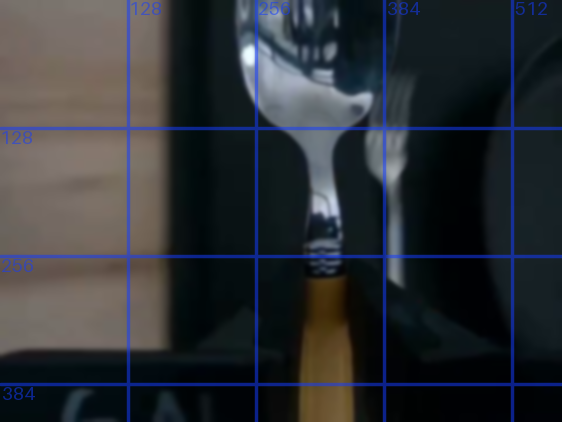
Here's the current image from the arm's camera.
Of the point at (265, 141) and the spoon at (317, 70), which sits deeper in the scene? the point at (265, 141)
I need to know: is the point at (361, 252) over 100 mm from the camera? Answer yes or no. yes
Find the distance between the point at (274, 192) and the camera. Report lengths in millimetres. 200 mm
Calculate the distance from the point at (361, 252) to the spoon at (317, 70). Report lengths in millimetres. 131 mm
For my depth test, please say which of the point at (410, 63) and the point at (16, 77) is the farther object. the point at (410, 63)
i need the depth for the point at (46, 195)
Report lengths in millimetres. 177 mm
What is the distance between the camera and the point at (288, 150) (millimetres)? 204 mm
